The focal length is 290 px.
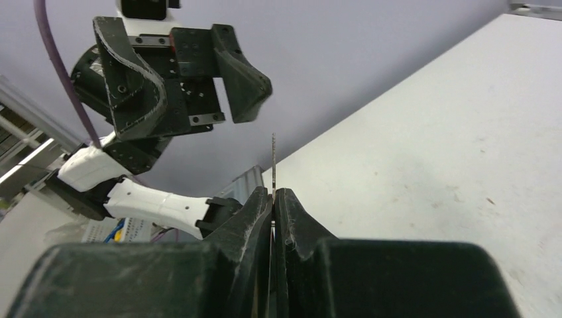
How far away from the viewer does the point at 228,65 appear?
0.260m

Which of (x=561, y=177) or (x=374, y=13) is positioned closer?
(x=561, y=177)

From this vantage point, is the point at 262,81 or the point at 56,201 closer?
the point at 262,81

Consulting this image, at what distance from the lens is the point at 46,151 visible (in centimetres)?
82.7

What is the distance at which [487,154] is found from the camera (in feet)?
1.492

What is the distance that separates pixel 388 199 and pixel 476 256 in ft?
1.654

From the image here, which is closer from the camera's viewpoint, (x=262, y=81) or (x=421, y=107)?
(x=262, y=81)

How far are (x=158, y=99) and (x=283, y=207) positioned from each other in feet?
0.431

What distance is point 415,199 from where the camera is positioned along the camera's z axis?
1.556ft

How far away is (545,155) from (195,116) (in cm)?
47.8

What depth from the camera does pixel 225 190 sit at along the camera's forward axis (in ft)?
2.731

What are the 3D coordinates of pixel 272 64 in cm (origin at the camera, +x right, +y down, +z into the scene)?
(-1.6, -22.3, 68.3)

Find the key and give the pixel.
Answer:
(273, 159)

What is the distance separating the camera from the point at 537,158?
40.6cm

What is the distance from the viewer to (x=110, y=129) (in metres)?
0.665

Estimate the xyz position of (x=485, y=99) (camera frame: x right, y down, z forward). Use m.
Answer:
(0.385, -0.111, 0.531)

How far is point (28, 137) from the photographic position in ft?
7.340

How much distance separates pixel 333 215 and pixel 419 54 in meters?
0.486
